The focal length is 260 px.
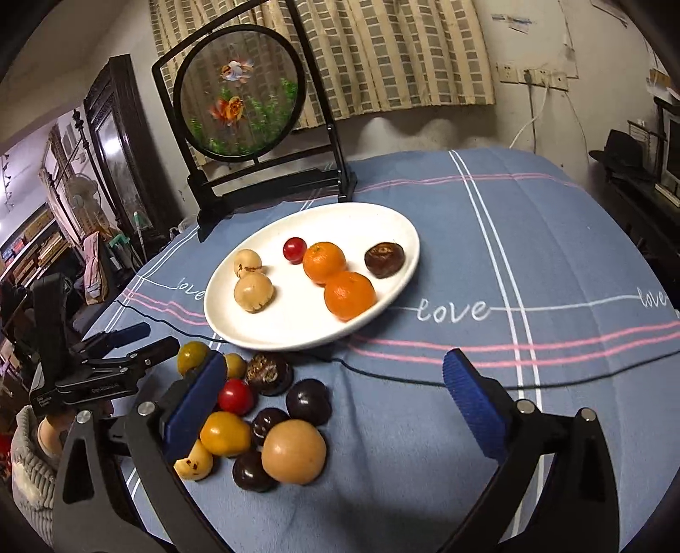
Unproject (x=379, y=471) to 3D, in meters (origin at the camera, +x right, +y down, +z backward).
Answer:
(0.027, 0.122, -0.131)

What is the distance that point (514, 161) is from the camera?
394 mm

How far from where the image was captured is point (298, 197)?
54.5 cm

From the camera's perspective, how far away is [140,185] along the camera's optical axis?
118.8cm

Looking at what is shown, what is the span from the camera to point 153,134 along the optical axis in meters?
1.169

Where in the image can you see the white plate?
(395, 238)

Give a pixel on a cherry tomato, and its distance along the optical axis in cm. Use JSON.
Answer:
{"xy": [295, 249], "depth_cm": 32.3}

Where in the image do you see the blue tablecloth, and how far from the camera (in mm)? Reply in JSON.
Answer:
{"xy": [531, 255], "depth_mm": 220}

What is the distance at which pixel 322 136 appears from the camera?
1028 mm

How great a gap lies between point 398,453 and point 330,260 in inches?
7.43

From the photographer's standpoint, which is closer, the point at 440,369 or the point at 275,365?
the point at 440,369

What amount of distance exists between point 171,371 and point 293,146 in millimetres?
1101

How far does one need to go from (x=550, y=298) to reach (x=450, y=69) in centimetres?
86.1

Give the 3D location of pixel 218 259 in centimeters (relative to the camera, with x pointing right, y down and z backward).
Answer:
(-20.6, -3.2, -41.9)

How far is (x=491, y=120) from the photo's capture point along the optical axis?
76.6 cm

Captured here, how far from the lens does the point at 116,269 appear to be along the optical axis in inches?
80.37

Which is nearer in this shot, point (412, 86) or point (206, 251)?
point (206, 251)

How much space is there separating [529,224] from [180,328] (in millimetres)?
470

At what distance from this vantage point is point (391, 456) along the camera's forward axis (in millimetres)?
137

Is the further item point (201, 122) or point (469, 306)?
point (201, 122)

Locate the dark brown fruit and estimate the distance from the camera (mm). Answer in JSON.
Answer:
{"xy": [384, 259], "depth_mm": 256}
